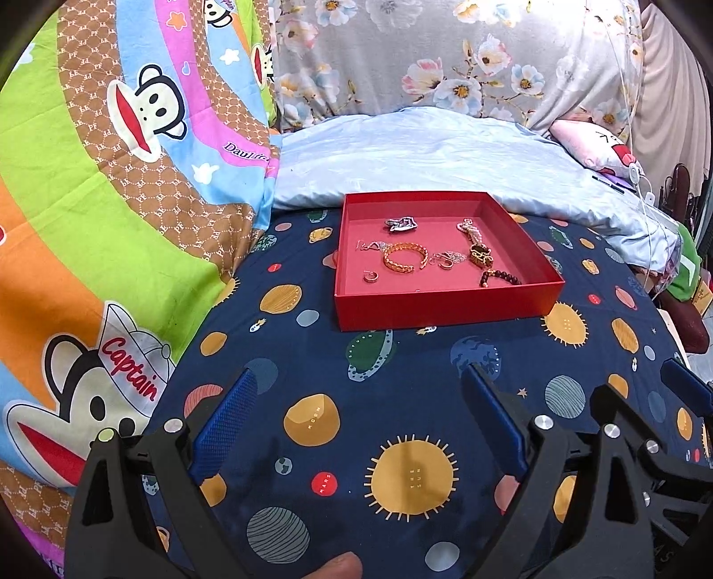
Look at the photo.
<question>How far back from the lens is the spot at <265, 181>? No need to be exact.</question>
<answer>~48 cm</answer>
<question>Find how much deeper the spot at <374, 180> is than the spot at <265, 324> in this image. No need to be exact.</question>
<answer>~19 cm</answer>
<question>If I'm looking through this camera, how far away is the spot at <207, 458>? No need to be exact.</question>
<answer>~6 cm</answer>
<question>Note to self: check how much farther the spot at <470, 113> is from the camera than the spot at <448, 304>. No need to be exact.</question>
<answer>~72 cm</answer>
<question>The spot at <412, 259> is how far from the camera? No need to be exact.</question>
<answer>~35 cm</answer>
